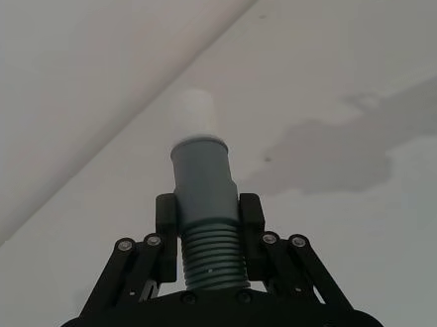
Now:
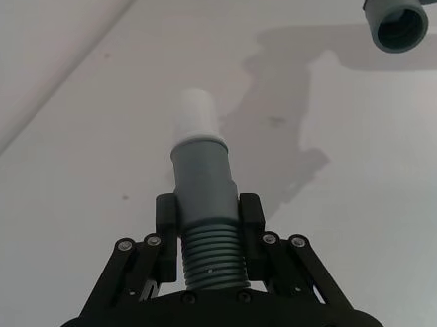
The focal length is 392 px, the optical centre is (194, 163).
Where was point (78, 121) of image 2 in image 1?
[232, 79]
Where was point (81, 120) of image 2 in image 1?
[235, 78]
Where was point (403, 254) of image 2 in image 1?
out of view
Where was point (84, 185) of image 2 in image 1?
[234, 142]
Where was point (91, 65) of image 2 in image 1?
[248, 26]
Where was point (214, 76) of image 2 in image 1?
[385, 44]
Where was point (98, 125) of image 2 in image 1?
[252, 85]
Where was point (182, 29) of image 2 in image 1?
out of view
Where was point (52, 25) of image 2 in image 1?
out of view
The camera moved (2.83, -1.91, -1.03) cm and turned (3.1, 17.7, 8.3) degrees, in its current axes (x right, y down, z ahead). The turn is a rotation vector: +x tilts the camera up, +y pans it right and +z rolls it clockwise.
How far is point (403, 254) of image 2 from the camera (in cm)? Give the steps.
Same point in image 1: out of view, so can't triangulate
Depth: about 30.3 cm
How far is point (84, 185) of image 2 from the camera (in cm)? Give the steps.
Same point in image 1: (234, 142)
Lens distortion: small
Corrected for the turn = (234, 142) rotated by (-3.1, -17.7, -8.3) degrees = (110, 166)
Parallax in x = 110 - 84 = 26 px
Pixels from centre = 110 - 194 = -84 px
Depth = (focal length * move right - pixels from centre * move ahead) / parallax = (392 * 2.83 - (-84) * (-1.03)) / 26 = (1109.36 - 86.52) / 26 = 1022.84 / 26 = 39.3 cm
